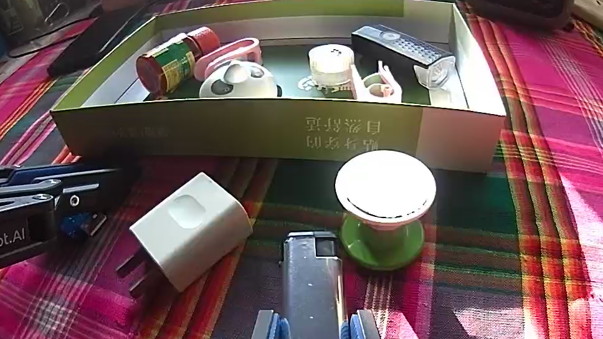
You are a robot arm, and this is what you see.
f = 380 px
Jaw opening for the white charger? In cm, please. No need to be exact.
~4 cm

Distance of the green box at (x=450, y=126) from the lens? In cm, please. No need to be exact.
~15 cm

